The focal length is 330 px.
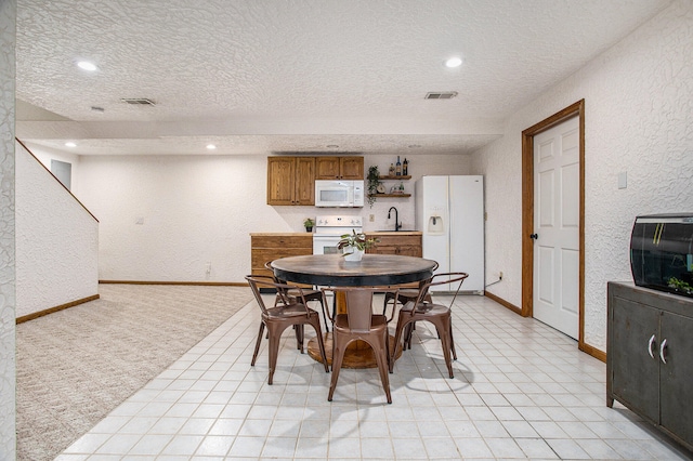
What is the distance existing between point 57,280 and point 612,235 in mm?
5880

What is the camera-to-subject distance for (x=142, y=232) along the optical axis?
5949mm

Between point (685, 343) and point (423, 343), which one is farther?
point (423, 343)

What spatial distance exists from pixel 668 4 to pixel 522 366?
8.37 feet

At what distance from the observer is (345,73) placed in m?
3.02

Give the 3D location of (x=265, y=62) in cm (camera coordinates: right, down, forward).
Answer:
(-69, -144, 284)

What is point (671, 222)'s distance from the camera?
65.1 inches

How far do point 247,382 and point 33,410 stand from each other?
1195 millimetres

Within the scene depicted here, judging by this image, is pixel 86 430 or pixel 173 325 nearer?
pixel 86 430

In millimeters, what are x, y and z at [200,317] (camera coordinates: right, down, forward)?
(-1689, 1011, 3848)

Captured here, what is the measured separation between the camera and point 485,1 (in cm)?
203

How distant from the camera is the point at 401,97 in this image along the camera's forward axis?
363 centimetres

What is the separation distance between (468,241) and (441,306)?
278 cm

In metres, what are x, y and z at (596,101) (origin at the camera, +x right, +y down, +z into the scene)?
(2.04, -1.06, 2.71)

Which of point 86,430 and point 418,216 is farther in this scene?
point 418,216

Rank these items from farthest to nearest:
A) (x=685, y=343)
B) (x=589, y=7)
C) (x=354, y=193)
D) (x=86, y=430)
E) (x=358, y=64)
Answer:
(x=354, y=193) → (x=358, y=64) → (x=589, y=7) → (x=86, y=430) → (x=685, y=343)

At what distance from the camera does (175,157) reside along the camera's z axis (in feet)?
19.4

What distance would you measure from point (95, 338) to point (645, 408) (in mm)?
4154

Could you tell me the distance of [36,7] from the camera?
6.85 ft

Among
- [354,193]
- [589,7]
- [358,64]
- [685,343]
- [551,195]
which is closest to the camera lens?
[685,343]

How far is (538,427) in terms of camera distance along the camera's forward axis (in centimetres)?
175

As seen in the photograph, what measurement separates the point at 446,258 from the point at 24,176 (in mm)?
5418

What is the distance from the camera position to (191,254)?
5.88m
